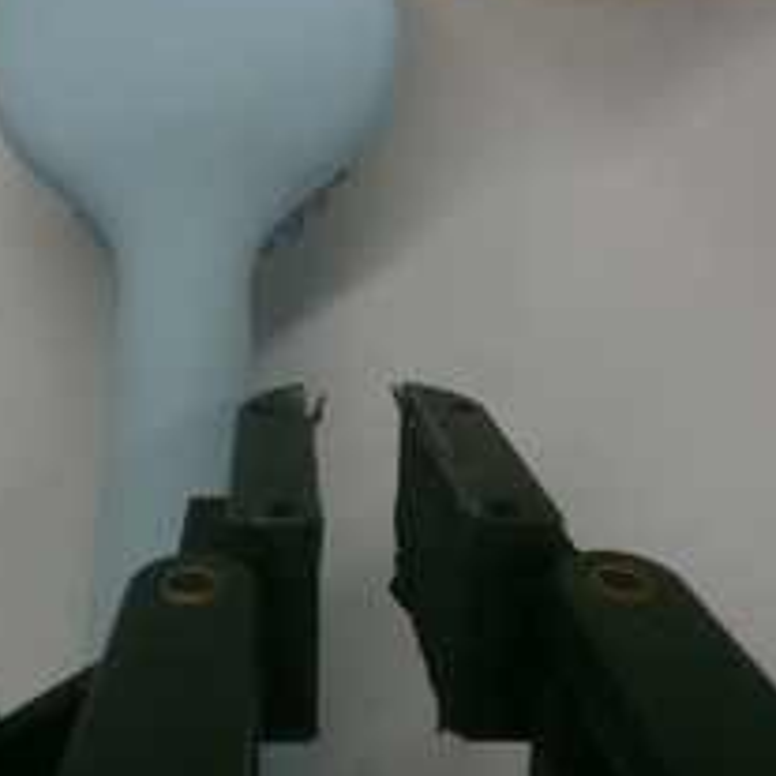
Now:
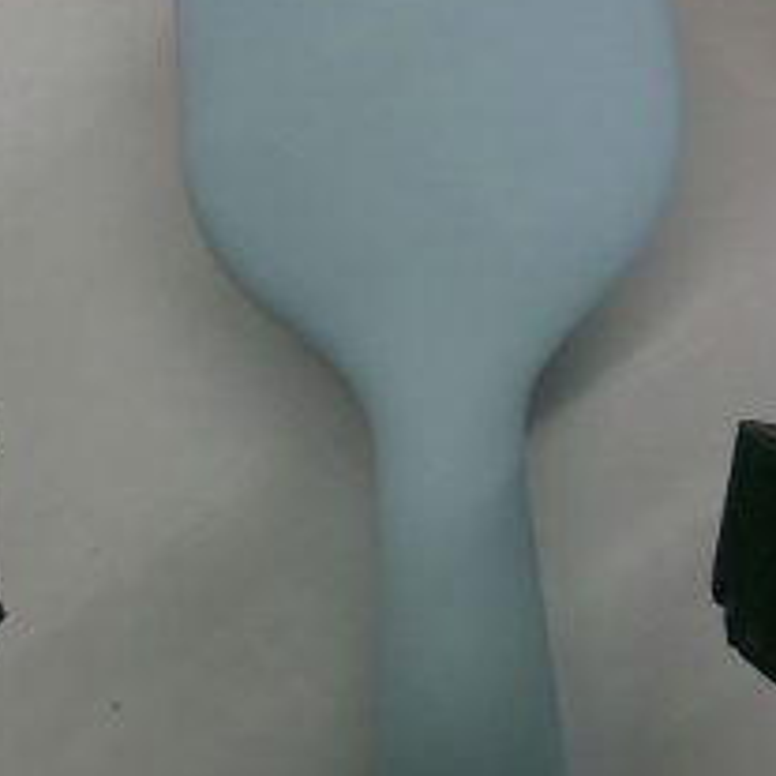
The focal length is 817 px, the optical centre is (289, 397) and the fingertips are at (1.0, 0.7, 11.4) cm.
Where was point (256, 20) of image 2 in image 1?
out of view
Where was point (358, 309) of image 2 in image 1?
[120, 171]
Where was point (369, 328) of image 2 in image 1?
[128, 187]
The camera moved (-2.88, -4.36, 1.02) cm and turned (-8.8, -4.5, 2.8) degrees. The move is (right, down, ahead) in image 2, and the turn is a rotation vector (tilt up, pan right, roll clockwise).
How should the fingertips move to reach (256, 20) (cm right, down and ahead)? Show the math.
In image 1: out of view, so can't triangulate
Estimated depth ~ 12.3 cm
Right of the camera = (x - centre x) * depth / focal length = (256 - 289) * 12.3 / 817 = -0.5 cm
Down from the camera = (y - centre y) * depth / focal length = (20 - 397) * 12.3 / 817 = -5.7 cm
From the fingertips = (right, down, depth) - fingertips = (-0.5, -5.7, 12.3) - (1.0, 0.7, 11.4) = (-1.5, -6.4, 0.9) cm
Between the fingers? no
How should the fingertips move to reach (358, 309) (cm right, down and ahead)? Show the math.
In image 1: (120, 171)
Lens distortion: small
With the camera's turn undone = (120, 171) rotated by (8.8, 4.5, -2.8) degrees = (164, 41)
Parallax in y = 41 - 309 = -268 px
Pixels from centre = 41 - 397 = -356 px
Depth = (focal length * move down - pixels from centre * move ahead) / parallax = (817 * (-4.36) - (-356) * 1.02) / (-268) = (-3562.12 - (-363.12)) / (-268) = -3199 / (-268) = 11.9 cm
Right of the camera = (x - centre x) * depth / focal length = (358 - 289) * 11.9 / 817 = 1.0 cm
Down from the camera = (y - centre y) * depth / focal length = (309 - 397) * 11.9 / 817 = -1.3 cm
From the fingertips = (right, down, depth) - fingertips = (1.0, -1.3, 11.9) - (1.0, 0.7, 11.4) = (0.0, -2.0, 0.5) cm
Between the fingers? maybe
